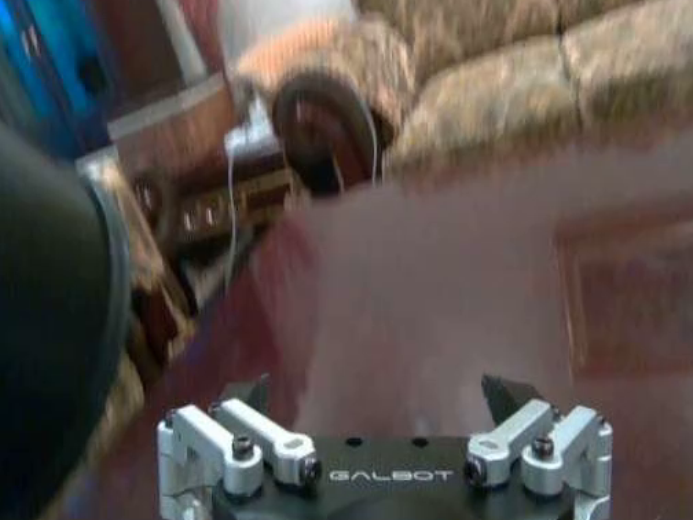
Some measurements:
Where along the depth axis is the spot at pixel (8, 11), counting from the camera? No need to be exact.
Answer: about 219 centimetres
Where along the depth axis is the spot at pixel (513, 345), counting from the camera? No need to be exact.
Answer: about 43 centimetres
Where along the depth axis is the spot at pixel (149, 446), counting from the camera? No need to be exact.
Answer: about 52 centimetres
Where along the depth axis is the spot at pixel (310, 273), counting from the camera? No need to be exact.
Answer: about 71 centimetres
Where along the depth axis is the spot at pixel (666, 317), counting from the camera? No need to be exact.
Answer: about 39 centimetres
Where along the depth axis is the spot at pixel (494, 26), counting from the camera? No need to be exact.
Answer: about 157 centimetres
